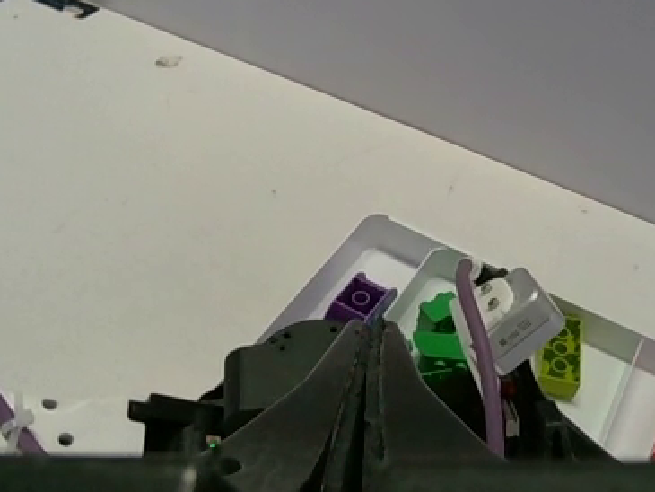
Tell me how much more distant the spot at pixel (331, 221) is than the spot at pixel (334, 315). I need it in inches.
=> Roughly 5.1 inches.
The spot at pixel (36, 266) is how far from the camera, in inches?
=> Roughly 24.7 inches.
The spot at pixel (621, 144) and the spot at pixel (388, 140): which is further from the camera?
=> The spot at pixel (388, 140).
